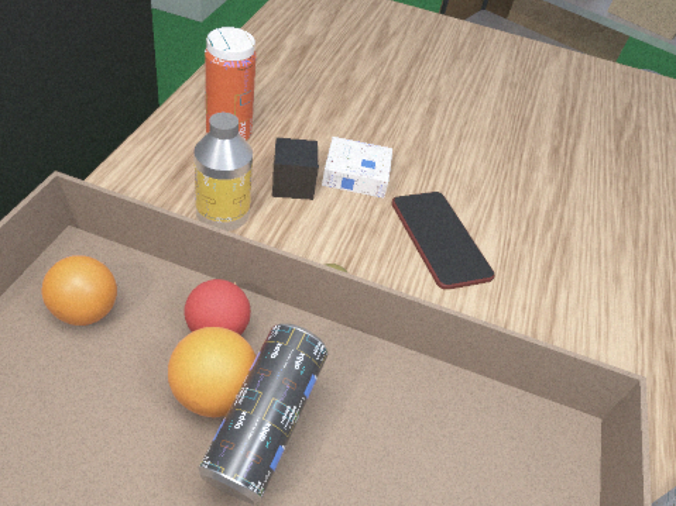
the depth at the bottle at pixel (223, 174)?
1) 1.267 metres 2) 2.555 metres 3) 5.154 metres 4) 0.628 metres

4) 0.628 metres

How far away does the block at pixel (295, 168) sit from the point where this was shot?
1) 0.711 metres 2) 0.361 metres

1) 0.711 metres

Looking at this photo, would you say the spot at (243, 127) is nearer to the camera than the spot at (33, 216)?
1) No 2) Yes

1) No

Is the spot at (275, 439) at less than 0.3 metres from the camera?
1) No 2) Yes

1) No

